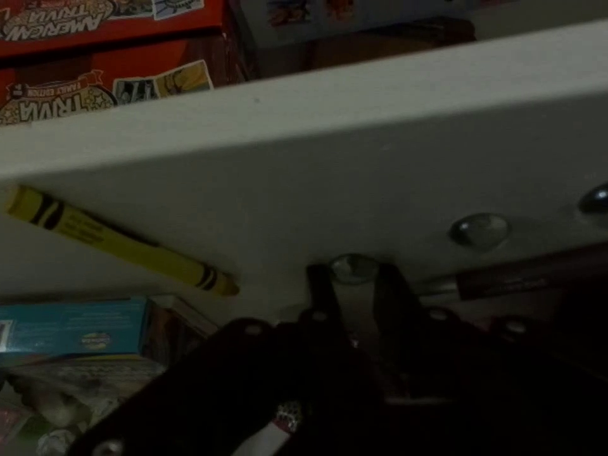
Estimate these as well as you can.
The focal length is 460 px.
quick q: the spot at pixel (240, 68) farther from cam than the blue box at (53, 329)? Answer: Yep.
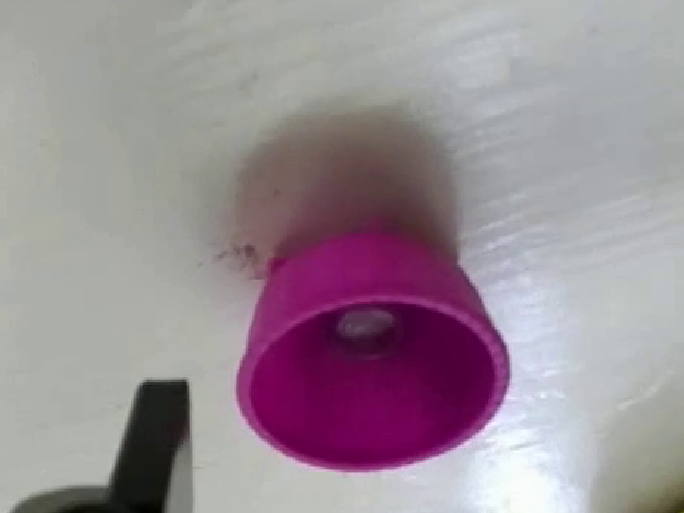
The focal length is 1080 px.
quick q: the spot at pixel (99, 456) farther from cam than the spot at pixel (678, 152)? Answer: Yep.
